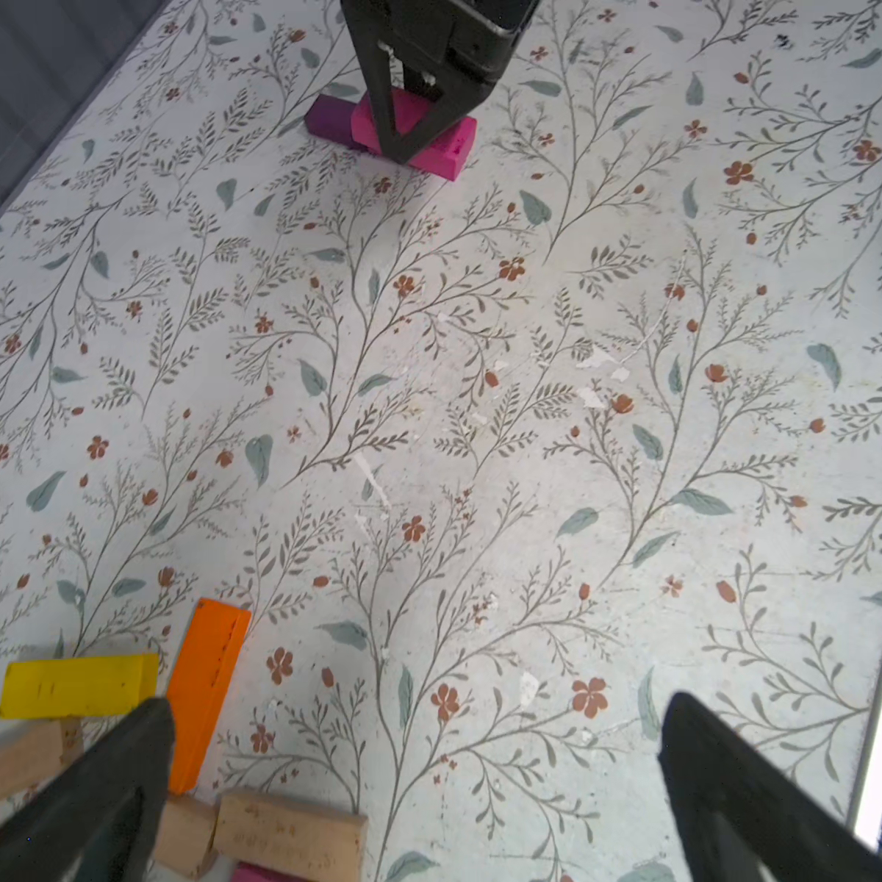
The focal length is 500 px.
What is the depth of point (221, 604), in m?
0.287
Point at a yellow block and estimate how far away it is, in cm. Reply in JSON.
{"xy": [77, 685], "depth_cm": 28.3}
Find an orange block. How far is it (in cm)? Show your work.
Pixel: (209, 692)
Endpoints: (167, 688), (222, 706)
Apparent span = sqrt((222 - 167)^2 + (706 - 688)^2) = 58 px
Physical span: about 3.2 cm
Distance from the camera = focal length * physical span / apparent span = 500 * 3.2 / 58 = 27.6 cm
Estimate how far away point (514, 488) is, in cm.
29.0
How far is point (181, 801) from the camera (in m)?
0.257
